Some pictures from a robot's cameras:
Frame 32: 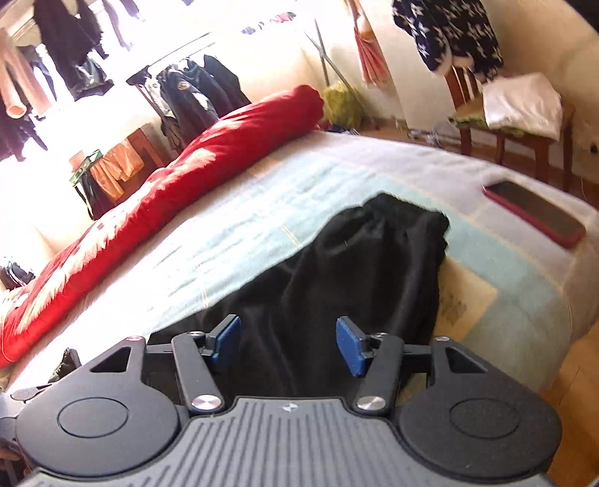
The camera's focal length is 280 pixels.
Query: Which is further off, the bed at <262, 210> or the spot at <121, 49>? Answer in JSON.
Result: {"result": "spot at <121, 49>"}
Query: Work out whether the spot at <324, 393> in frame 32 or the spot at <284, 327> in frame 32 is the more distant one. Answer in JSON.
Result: {"result": "spot at <284, 327> in frame 32"}
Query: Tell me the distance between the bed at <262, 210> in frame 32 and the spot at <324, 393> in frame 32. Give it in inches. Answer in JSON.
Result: {"result_in": 15.9}
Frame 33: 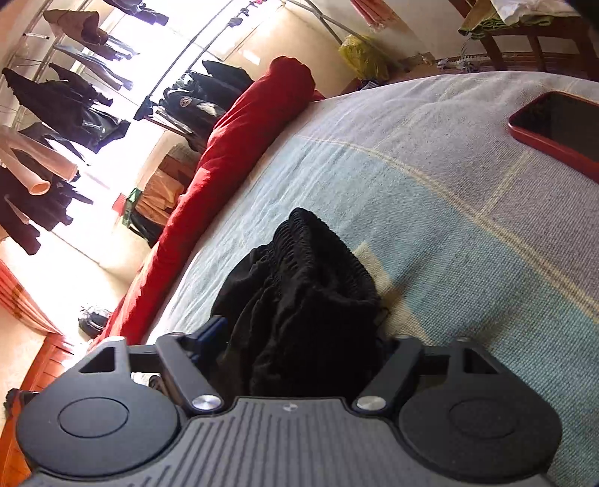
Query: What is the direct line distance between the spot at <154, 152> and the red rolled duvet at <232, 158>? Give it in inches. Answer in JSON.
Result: {"result_in": 73.6}
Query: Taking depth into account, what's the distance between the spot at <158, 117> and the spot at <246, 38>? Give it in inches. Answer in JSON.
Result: {"result_in": 41.9}
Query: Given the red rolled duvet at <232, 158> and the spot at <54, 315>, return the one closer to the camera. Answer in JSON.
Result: {"result": "red rolled duvet at <232, 158>"}
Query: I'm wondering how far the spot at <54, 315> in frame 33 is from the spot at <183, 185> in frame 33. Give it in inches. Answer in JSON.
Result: {"result_in": 57.2}
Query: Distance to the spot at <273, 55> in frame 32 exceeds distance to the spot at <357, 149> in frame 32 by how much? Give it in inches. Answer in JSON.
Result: {"result_in": 59.1}
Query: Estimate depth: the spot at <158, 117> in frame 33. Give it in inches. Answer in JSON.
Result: {"result_in": 63.5}
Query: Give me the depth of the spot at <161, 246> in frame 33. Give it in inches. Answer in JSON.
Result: {"result_in": 29.2}
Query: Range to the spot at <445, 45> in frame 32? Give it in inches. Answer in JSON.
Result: {"result_in": 23.7}
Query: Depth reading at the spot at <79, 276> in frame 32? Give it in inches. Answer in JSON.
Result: {"result_in": 27.1}
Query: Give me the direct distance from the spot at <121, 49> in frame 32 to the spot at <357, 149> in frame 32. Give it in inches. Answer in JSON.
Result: {"result_in": 89.6}
